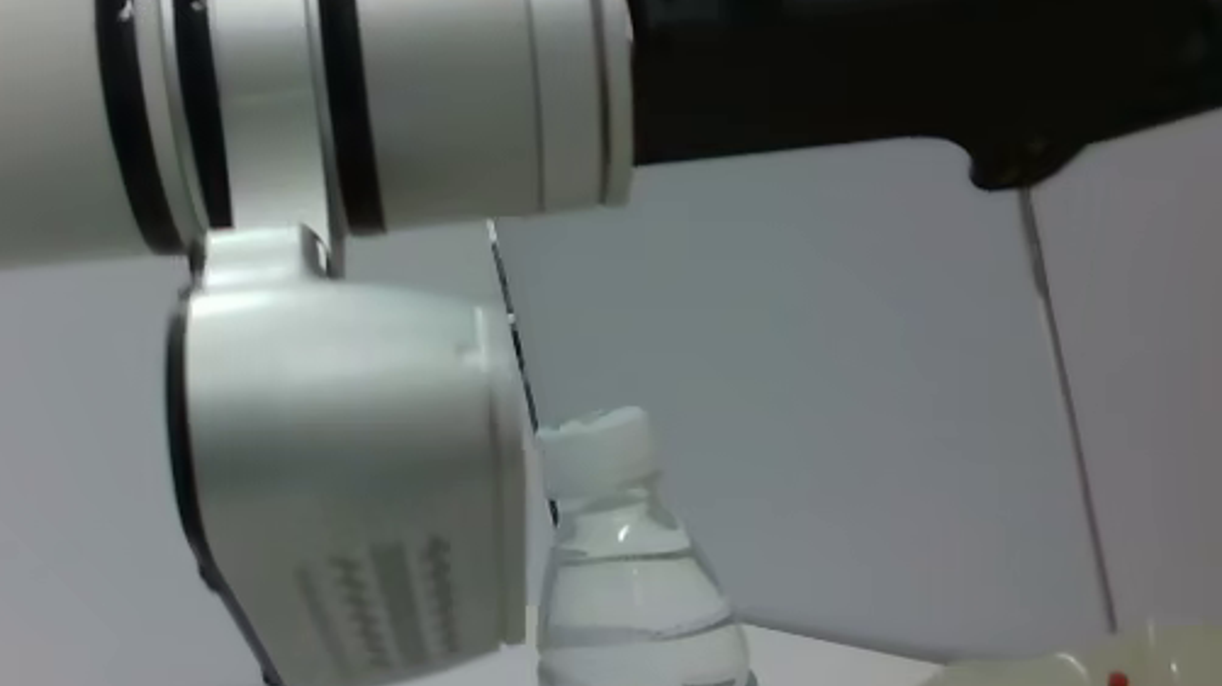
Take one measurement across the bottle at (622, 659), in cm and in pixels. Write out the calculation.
Real span ≈ 5.7 cm
Edge pixels: (538, 676), (743, 635)
Span in the image = √((743 - 538)² + (676 - 635)²) = 209 px
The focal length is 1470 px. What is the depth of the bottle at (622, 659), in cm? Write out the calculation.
Distance from the camera = focal length × real span / span in the image = 1470 × 5.7 / 209 = 40.1 cm
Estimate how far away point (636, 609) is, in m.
0.40
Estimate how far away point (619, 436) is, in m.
0.40
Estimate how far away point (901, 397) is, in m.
0.66
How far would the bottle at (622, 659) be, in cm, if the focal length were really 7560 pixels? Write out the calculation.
Distance from the camera = focal length × real span / span in the image = 7560 × 5.7 / 209 = 206.2 cm
